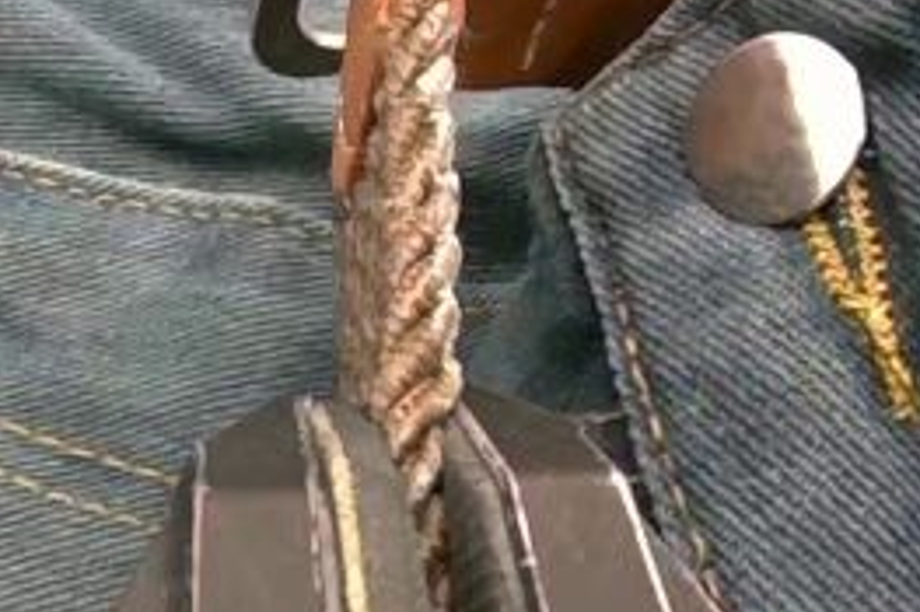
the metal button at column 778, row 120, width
16 mm.
